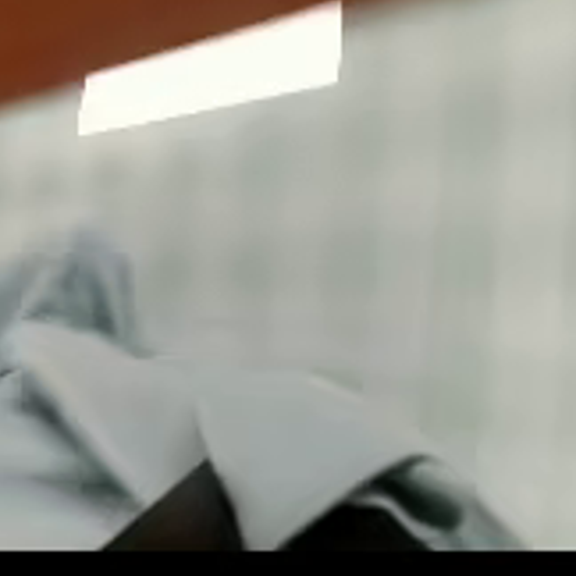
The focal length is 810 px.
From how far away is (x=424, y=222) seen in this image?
0.513 metres

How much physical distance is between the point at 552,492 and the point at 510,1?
29.6cm

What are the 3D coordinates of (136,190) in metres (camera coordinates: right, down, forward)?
(-0.121, -0.079, 0.650)

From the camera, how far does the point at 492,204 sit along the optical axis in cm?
49.1

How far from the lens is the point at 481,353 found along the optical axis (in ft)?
1.581

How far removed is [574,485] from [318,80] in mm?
309

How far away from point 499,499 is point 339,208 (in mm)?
210

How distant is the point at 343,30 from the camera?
57.5 centimetres

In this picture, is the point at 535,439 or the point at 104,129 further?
the point at 104,129

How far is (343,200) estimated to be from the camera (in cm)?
54.7

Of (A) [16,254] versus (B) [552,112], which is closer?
(B) [552,112]

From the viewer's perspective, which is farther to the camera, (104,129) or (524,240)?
(104,129)

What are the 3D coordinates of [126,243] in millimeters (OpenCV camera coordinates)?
(-129, -35, 645)

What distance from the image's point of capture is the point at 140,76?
0.664 m

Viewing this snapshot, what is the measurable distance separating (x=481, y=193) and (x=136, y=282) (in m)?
0.275

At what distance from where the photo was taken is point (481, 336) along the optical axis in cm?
48.3

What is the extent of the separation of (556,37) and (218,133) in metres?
0.244

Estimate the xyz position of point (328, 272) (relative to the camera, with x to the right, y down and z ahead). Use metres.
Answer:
(0.027, -0.011, 0.544)

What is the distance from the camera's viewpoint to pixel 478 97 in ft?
1.646

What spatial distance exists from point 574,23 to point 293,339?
0.849ft

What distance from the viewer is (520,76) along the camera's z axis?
492mm
